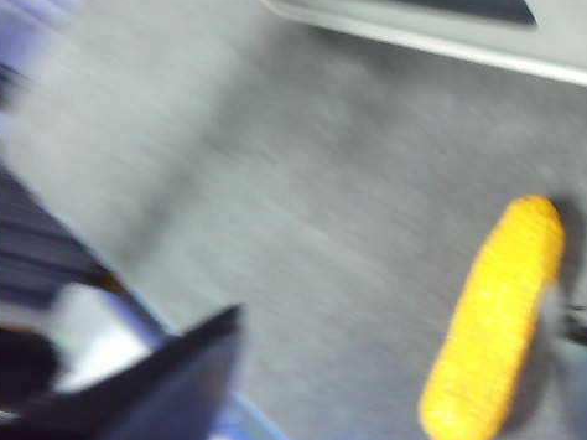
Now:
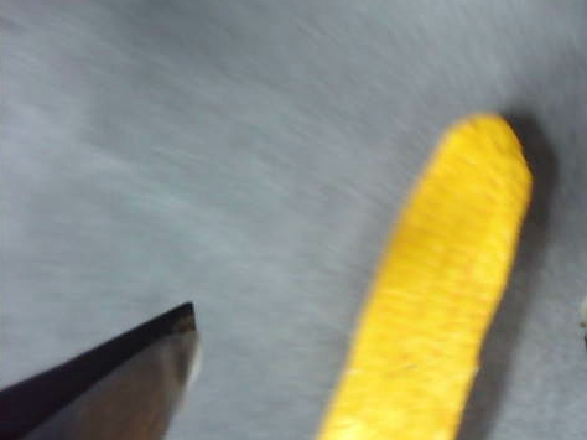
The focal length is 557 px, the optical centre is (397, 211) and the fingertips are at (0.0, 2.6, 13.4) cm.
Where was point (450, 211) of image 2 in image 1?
[509, 244]
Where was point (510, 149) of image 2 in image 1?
[548, 213]
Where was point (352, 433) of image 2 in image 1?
[447, 371]
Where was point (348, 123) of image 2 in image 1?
[459, 207]
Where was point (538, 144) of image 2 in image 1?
[573, 215]
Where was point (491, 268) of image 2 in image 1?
[532, 277]
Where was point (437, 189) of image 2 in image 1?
[502, 232]
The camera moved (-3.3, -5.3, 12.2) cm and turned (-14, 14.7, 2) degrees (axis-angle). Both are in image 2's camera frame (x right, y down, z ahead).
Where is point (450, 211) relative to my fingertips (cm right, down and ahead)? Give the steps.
Same point in image 1: (509, 244)
Lens distortion: small
With the camera's turn undone = (509, 244) rotated by (14, -14.7, -2) degrees = (363, 105)
Disparity in y = 105 - 211 = -106 px
Pixels from centre = 105 - 211 = -106 px
Depth = (focal length × move down - pixels from centre × move ahead) / disparity = (557 × (-5.3) - (-106) × 12.2) / (-106) = (-2952.1 - (-1293.2)) / (-106) = -1658.9 / (-106) = 15.7 cm
Right of the camera = (x - centre x) × depth / focal length = (450 - 397) × 15.7 / 557 = 1.5 cm
Down from the camera = (y - centre y) × depth / focal length = (211 - 211) × 15.7 / 557 = 0.0 cm
Offset = (right, down, depth) - fingertips = (1.5, 0.0, 15.7) - (0.0, 2.6, 13.4) = (1.5, -2.6, 2.3) cm
Between the fingers? no
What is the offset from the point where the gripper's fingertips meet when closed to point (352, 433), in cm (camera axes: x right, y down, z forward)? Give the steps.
Same point in image 1: (447, 371)
Lens distortion: small
With the camera's turn undone = (447, 371) rotated by (14, -14.7, -2) degrees = (306, 232)
Disparity in y = 232 - 433 = -201 px
Pixels from centre = 232 - 211 = 21 px
Depth = (focal length × move down - pixels from centre × move ahead) / disparity = (557 × (-5.3) - 21 × 12.2) / (-201) = (-2952.1 - 256.2) / (-201) = -3208.3 / (-201) = 16.0 cm
Right of the camera = (x - centre x) × depth / focal length = (352 - 397) × 16.0 / 557 = -1.3 cm
Down from the camera = (y - centre y) × depth / focal length = (433 - 211) × 16.0 / 557 = 6.4 cm
Offset = (right, down, depth) - fingertips = (-1.3, 6.4, 16.0) - (0.0, 2.6, 13.4) = (-1.3, 3.8, 2.6) cm
Between the fingers? no
